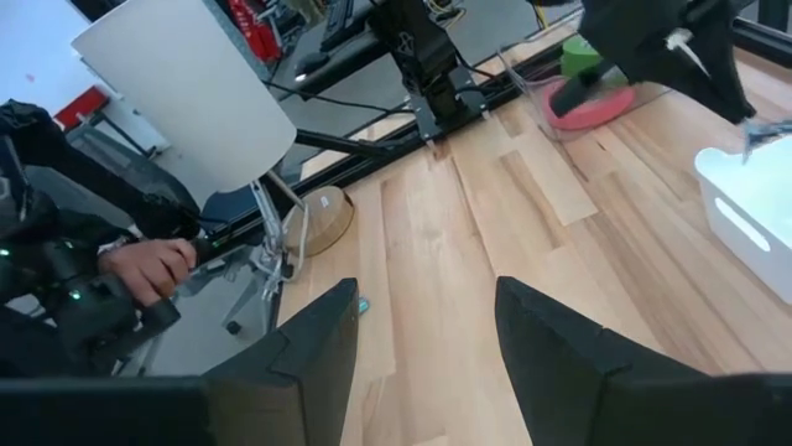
Tell me which way, left or right, the TCP should go for the white plastic bin seen at 746,190. Use a full sentence.
Measured against the claw, the white plastic bin seen at 746,190 lies right.
the depth at the white plastic bin seen at 746,190? In inches, please. Use a full sentence.
In camera coordinates, the white plastic bin seen at 746,190 has a depth of 12.0 in.
